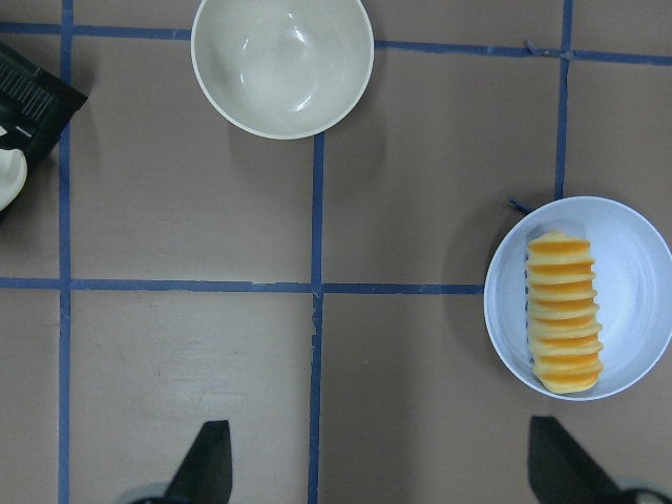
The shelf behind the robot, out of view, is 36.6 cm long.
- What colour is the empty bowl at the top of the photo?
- The empty bowl is white.
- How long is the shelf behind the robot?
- 36.6 cm
- Compute the norm of the vector from the spot at [118, 364] to the bread @ [565, 312]. [centimetres]
- 43 cm
- From the camera, how far is the bread @ [565, 312]? [centimetres]
- 45 cm
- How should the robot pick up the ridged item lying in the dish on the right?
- Grip it gently across its narrow sides.
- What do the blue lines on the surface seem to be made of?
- They seem to be made of strips of tape.
